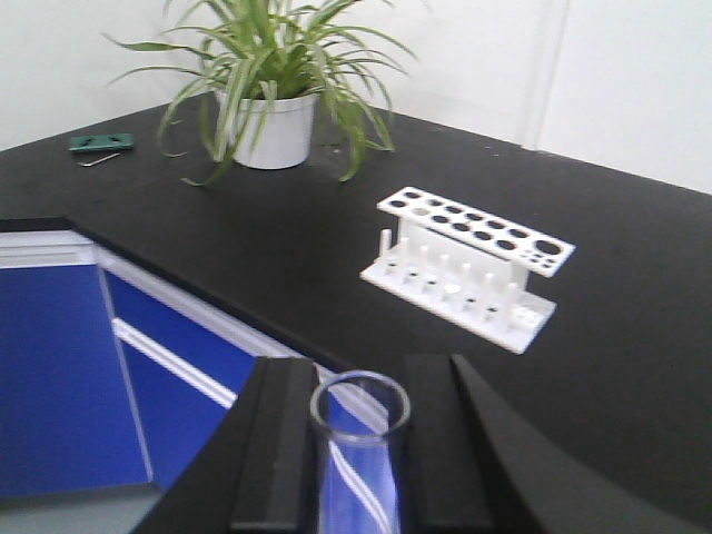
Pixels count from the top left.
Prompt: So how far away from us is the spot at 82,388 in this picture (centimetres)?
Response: 101.4 centimetres

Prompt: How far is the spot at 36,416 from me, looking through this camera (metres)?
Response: 1.035 metres

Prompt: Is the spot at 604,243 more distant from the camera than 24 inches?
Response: yes

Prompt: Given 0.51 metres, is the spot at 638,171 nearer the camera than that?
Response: no

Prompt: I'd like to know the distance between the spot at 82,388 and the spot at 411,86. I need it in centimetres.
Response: 89.7 centimetres

